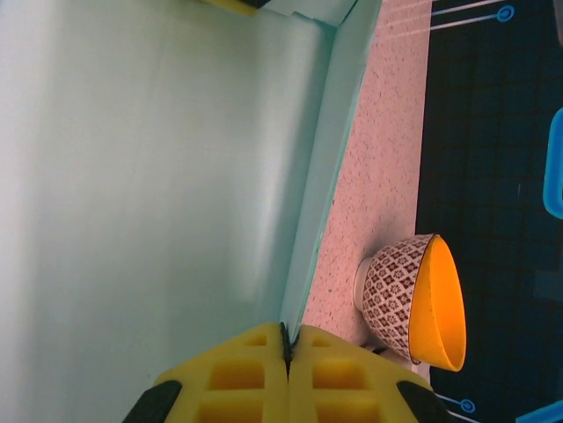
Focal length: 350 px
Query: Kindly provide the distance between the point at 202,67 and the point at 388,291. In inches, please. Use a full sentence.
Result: The Euclidean distance from the point at 202,67 to the point at 388,291 measures 9.1 in.
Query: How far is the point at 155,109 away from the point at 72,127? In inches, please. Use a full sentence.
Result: distance from the point at 155,109 to the point at 72,127 is roughly 1.3 in
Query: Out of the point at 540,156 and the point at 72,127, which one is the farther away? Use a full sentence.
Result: Out of the point at 540,156 and the point at 72,127, the one further from the camera is the point at 540,156.
